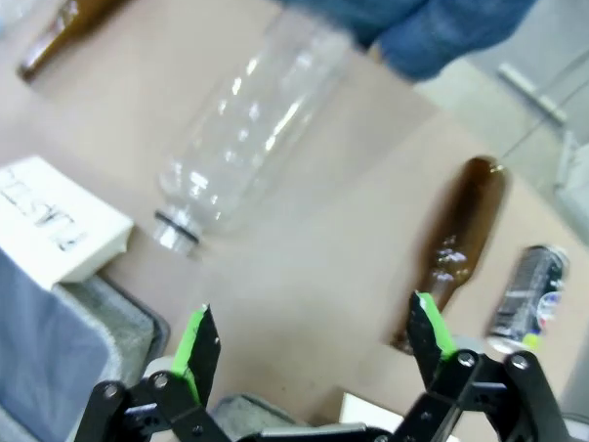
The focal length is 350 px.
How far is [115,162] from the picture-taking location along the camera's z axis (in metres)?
0.305

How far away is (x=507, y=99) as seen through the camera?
5.093ft

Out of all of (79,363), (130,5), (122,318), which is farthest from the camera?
(130,5)

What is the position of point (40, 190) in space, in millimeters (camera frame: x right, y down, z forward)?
(-206, -26, 237)

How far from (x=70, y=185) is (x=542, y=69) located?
6.753 feet

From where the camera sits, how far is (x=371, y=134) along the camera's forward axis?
34.2 centimetres

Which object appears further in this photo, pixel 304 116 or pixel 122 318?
pixel 304 116

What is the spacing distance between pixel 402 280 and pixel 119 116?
316 mm

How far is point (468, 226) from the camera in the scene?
0.301 metres

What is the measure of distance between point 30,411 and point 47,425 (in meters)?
0.023

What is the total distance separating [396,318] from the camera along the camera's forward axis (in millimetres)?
313

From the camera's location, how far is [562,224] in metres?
0.360

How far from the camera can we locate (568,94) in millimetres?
1426

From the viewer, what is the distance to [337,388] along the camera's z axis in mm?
295

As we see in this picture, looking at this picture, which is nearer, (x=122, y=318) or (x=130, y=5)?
(x=122, y=318)

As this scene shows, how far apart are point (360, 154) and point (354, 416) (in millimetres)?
235

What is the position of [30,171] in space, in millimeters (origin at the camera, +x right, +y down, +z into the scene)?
(-227, -43, 246)
